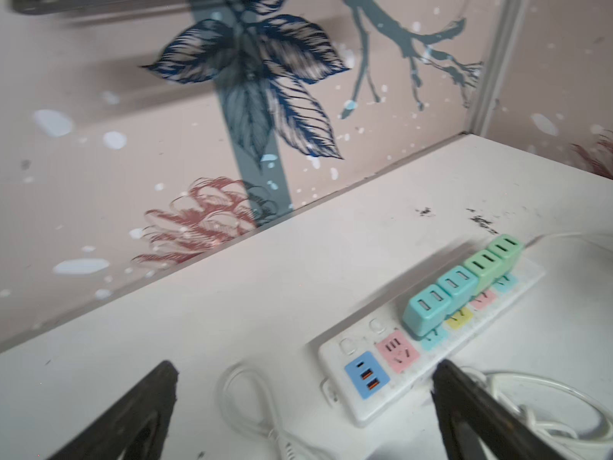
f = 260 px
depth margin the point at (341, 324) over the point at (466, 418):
26 cm
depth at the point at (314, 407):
28 cm
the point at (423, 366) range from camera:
27 cm
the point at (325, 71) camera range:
46 cm
